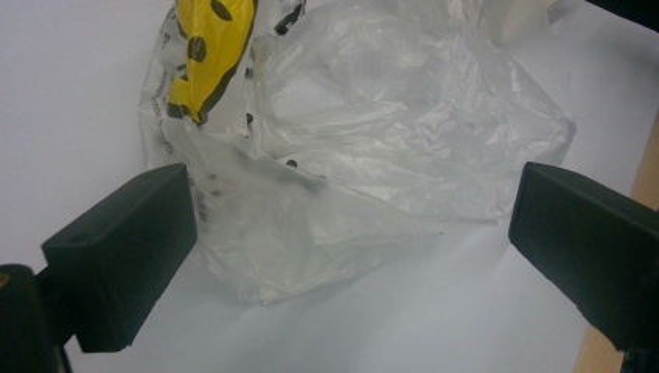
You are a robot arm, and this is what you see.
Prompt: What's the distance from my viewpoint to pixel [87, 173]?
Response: 0.204 meters

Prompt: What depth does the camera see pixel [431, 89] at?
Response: 0.238 meters

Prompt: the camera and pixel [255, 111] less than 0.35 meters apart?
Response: yes

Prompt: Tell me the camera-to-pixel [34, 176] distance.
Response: 0.196 meters

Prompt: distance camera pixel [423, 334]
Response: 0.188 meters

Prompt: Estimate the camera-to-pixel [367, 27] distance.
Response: 0.286 meters

